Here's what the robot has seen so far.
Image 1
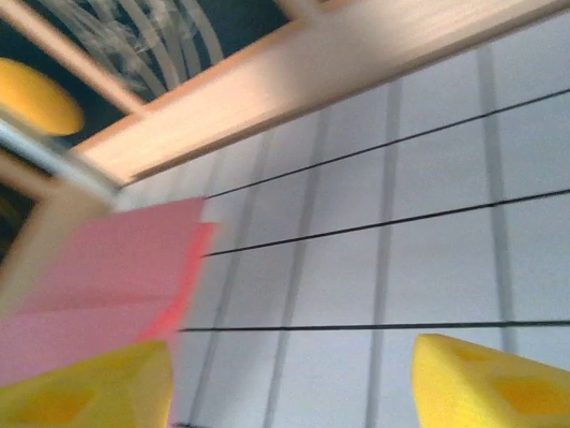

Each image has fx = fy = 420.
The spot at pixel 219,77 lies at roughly 23.3 inches from the camera.
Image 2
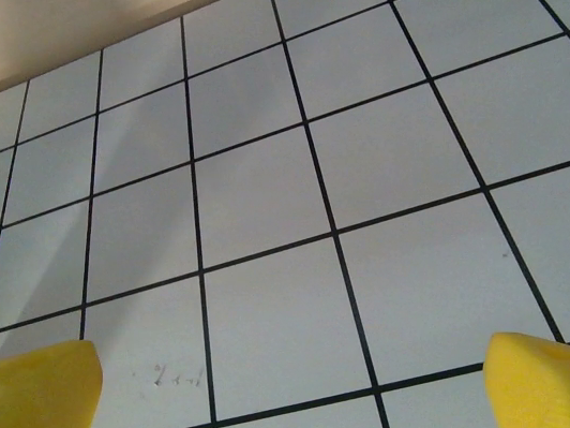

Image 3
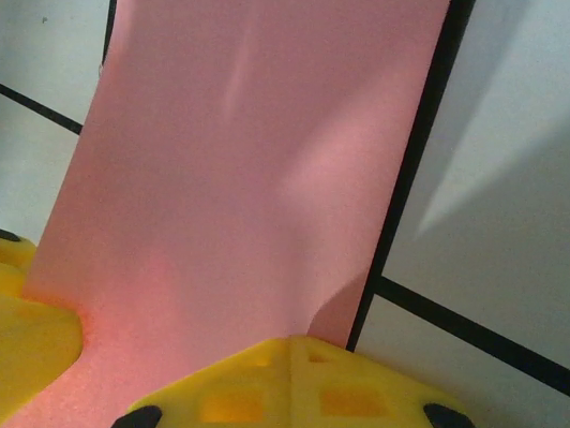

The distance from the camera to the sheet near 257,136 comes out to 3.7 inches.
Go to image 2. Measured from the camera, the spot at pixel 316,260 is 11.1 inches away.
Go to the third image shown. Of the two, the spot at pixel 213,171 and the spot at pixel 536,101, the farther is the spot at pixel 213,171.
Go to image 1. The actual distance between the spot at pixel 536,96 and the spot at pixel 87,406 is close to 16.6 inches.
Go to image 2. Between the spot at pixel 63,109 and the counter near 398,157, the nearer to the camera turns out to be the counter near 398,157.
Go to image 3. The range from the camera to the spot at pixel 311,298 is 3.6 inches.
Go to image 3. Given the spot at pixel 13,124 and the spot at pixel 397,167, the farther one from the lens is the spot at pixel 13,124.
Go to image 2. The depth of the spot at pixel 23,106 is 18.3 inches.
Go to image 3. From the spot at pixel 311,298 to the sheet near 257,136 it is 1.5 inches.
